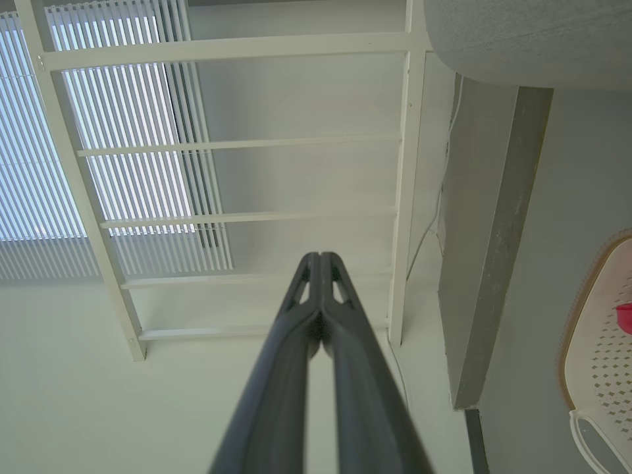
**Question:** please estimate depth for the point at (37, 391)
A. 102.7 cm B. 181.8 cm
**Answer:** A.

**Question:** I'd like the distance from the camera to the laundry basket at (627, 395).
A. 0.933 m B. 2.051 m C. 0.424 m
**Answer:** C.

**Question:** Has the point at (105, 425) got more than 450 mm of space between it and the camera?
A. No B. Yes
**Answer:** B.

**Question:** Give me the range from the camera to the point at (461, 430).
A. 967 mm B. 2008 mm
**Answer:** A.

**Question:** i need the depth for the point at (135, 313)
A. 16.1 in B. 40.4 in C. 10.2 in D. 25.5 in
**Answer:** B.

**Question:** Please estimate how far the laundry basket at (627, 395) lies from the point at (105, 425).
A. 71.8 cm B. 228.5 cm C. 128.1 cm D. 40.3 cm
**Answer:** C.

